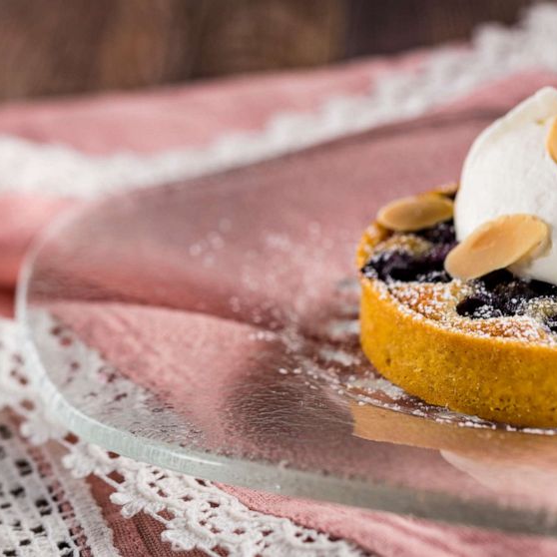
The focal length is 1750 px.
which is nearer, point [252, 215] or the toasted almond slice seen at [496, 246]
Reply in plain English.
The toasted almond slice seen at [496, 246], by the look of it.
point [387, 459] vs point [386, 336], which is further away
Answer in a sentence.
That would be point [386, 336].
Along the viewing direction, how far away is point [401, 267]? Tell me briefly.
About 36.4 cm.
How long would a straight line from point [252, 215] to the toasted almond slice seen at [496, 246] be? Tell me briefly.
Around 11.6 cm.
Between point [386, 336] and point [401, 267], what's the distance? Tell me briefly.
Around 1.8 cm.
